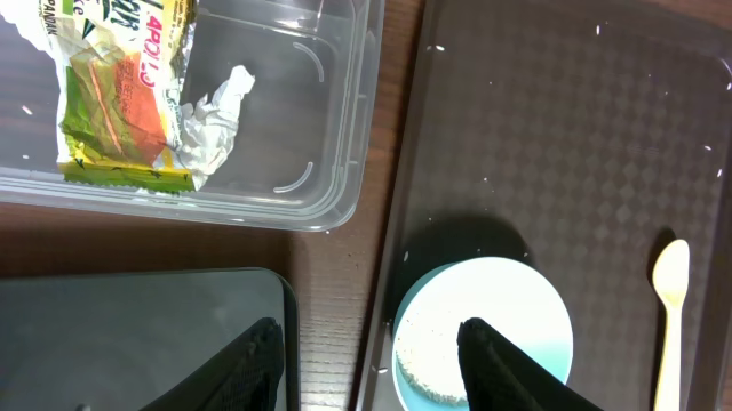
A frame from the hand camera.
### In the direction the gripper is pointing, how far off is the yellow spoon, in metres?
0.176 m

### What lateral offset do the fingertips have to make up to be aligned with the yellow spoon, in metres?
right by 0.245 m

